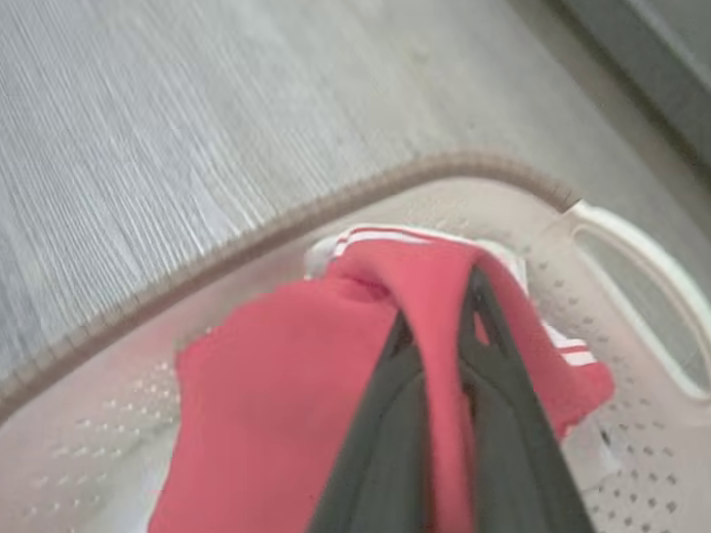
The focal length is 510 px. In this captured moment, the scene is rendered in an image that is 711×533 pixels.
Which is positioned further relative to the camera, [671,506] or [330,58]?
[330,58]

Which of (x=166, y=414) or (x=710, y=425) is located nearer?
(x=710, y=425)

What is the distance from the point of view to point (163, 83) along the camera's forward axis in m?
0.42

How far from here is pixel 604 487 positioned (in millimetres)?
280

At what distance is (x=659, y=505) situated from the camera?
0.764 ft

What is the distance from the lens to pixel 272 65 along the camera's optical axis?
427 mm

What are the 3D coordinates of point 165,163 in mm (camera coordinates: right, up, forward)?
(-138, 78, 401)

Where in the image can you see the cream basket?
(653, 296)

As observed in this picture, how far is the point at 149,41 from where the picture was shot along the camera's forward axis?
430mm

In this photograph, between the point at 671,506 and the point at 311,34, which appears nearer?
the point at 671,506

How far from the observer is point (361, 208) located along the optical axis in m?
0.23

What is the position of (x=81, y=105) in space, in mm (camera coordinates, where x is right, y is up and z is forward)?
(-203, 123, 412)

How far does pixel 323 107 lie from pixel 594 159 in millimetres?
239

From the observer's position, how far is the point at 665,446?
0.777 feet

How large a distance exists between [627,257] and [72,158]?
383 mm

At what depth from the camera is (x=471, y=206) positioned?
25.4cm

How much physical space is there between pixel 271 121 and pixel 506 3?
0.841 feet

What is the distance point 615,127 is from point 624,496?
312mm
